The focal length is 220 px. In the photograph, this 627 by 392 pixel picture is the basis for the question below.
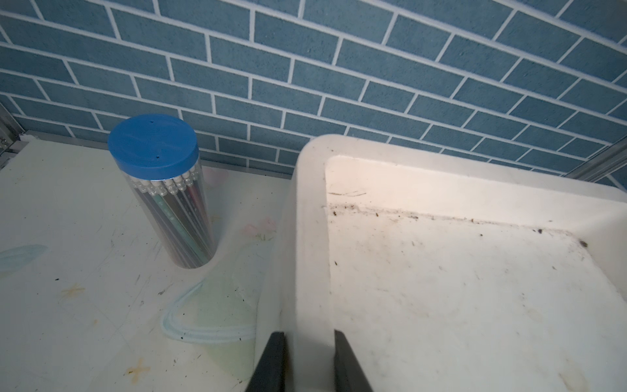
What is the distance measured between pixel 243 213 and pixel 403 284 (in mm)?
334

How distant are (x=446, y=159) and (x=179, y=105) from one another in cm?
42.1

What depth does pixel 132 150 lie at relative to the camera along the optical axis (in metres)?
0.18

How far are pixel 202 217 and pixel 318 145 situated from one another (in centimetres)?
20.8

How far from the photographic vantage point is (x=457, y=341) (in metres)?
0.11

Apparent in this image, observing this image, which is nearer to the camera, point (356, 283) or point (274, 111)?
point (356, 283)

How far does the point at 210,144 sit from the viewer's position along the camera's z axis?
1.458ft

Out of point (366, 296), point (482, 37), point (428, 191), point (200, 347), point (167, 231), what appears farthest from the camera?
point (482, 37)

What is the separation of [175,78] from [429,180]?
39.8 cm

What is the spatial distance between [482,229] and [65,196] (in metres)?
0.55

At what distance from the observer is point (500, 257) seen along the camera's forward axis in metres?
0.14

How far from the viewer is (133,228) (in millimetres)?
347

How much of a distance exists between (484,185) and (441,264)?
0.05 metres

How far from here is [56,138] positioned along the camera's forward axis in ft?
1.37

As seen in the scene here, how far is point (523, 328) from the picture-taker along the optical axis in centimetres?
12.1

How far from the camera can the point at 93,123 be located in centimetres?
40.8

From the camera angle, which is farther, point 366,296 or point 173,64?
point 173,64

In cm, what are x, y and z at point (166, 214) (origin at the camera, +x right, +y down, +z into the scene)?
(-14.6, 0.4, 22.9)

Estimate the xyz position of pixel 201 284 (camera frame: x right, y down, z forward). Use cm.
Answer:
(-15.5, 10.4, 32.6)

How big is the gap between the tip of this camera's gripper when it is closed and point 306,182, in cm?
6.2

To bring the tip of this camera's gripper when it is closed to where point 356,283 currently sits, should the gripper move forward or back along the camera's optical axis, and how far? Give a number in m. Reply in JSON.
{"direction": "forward", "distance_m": 0.019}

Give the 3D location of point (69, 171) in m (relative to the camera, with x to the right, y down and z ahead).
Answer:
(-0.405, -0.064, 0.375)

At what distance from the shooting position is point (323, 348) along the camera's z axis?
0.07m

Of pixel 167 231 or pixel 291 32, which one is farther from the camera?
pixel 291 32

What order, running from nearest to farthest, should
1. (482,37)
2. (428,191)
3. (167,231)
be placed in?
(428,191), (167,231), (482,37)

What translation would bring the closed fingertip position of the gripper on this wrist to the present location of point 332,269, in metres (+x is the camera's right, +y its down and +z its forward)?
(0.014, -0.021, 0.022)

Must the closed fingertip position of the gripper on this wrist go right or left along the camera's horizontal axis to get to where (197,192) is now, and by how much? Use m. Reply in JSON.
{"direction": "left", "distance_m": 0.116}
